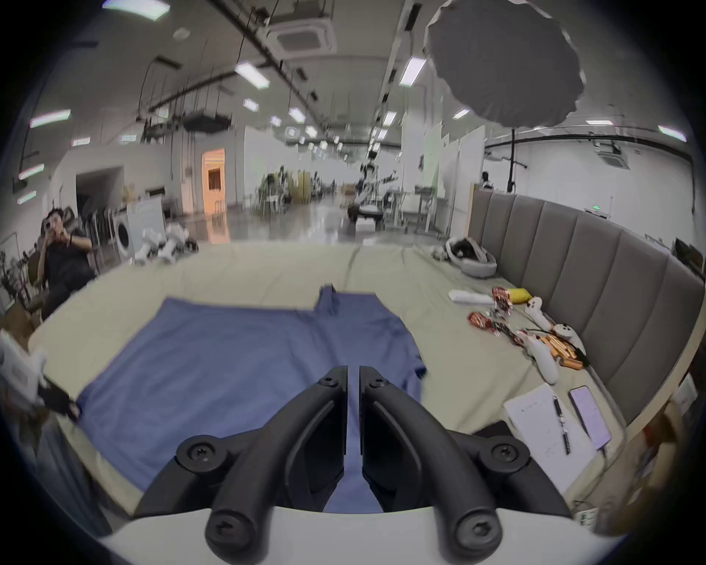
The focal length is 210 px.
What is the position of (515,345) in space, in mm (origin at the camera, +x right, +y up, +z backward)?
(387, -150, -387)

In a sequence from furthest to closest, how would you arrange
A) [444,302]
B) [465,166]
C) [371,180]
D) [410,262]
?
[371,180]
[465,166]
[410,262]
[444,302]

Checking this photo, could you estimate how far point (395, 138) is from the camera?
19.655 feet

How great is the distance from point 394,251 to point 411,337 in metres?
0.604

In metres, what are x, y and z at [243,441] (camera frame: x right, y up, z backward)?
(-0.036, -0.052, -0.049)

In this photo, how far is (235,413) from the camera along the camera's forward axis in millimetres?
238

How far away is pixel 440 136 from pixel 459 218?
5.312 ft

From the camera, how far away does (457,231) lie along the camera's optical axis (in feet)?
9.654

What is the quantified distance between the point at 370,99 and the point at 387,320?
8.218 m

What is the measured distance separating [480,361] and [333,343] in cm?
30.3

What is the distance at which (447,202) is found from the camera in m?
3.365

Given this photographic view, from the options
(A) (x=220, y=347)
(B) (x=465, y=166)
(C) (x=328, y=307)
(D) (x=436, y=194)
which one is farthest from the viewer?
(D) (x=436, y=194)

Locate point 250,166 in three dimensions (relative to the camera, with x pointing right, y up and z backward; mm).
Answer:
(-3453, 3950, -5834)

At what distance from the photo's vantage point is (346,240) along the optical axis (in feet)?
10.027

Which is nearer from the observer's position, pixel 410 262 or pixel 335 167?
pixel 410 262

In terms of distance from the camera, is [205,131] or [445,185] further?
[205,131]

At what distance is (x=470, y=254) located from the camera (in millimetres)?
859

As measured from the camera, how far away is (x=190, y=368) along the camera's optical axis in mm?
289

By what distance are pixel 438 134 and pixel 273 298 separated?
406.0 centimetres

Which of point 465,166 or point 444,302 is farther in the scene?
point 465,166

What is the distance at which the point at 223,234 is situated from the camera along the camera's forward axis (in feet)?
11.667

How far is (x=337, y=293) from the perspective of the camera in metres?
0.560

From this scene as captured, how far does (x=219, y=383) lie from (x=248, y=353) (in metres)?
0.084
